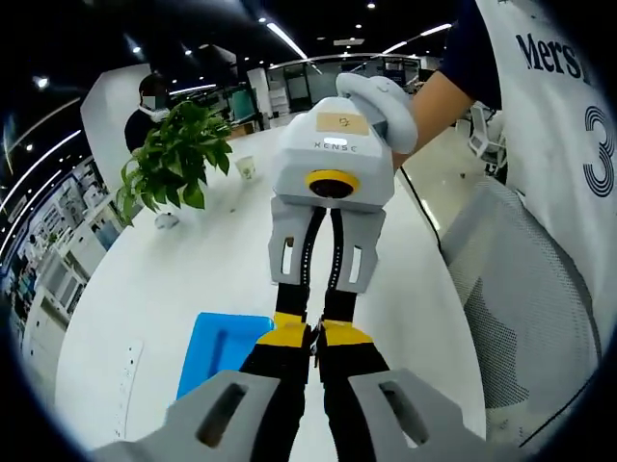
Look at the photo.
Camera-wise, the point at (398,95) or the point at (231,350), which is closer? Answer: the point at (398,95)
Camera-wise, the point at (432,194) or the point at (486,215), which is closer? Answer: the point at (486,215)
Camera-wise, the point at (304,221) or the point at (305,123), which is closer? Answer: the point at (305,123)
I want to know how far the point at (252,139) is from the camera. Answer in centimetres. A rough figure will do. Answer: about 130 cm
Length of the straight line joining the point at (486,215) and the point at (231,350)? Answer in centimetres. A rough figure will do. Answer: about 44 cm
